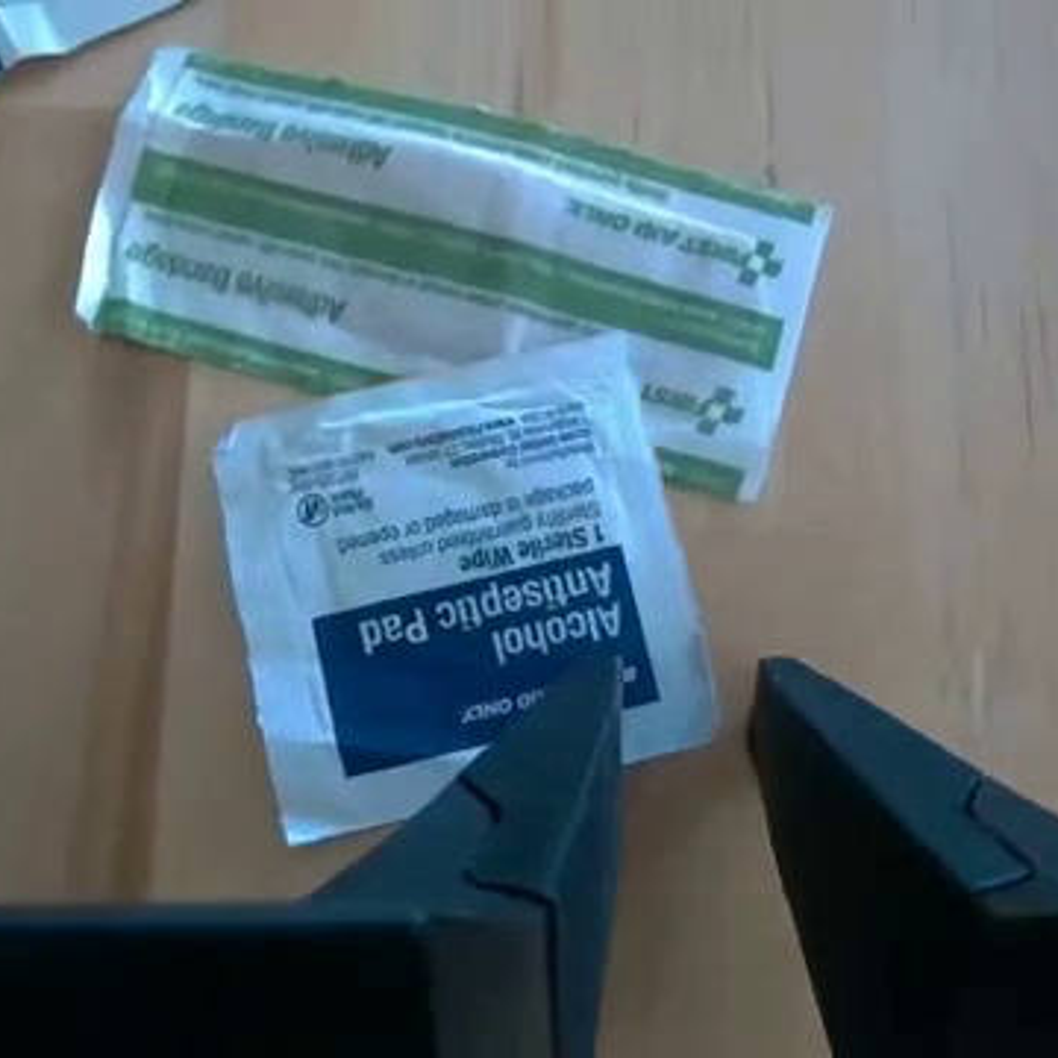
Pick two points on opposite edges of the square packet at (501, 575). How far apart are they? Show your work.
Physical size ≈ 4.0 cm
Edge pixels: (247, 637), (675, 534)
Apparent size = √((675 − 247)² + (637 − 534)²) = 440 px
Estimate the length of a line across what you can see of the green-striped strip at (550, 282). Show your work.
Physical size ≈ 6.2 cm
Edge pixels: (140, 171), (778, 344)
Apparent size = √((778 − 140)² + (344 − 171)²) = 661 px
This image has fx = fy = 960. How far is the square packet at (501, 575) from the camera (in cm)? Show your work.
Depth = focal length × physical size ÷ apparent size = 960 × 4.0 ÷ 440 = 8.7 cm
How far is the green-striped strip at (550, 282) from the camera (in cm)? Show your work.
Depth = focal length × physical size ÷ apparent size = 960 × 6.2 ÷ 661 = 9.0 cm
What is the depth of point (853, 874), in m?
0.076
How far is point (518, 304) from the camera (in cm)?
9.0
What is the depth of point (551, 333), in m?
0.090
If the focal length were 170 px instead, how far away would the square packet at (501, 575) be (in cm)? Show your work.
Depth = focal length × physical size ÷ apparent size = 170 × 4.0 ÷ 440 = 1.5 cm
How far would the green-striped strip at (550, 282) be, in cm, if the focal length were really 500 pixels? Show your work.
Depth = focal length × physical size ÷ apparent size = 500 × 6.2 ÷ 661 = 4.7 cm
